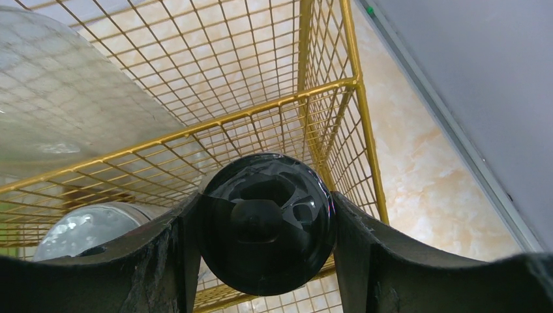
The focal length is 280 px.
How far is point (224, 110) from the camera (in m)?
0.335
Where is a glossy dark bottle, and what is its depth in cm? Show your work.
Location: (267, 216)
Edge pixels: (267, 153), (267, 295)
Size in pixels = 295 - 153 = 142 px
Physical size ~ 6.0 cm
Distance from the camera = focal length * physical size / size in pixels = 280 * 6.0 / 142 = 11.8 cm
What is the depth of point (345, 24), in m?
0.111
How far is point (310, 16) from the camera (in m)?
0.171
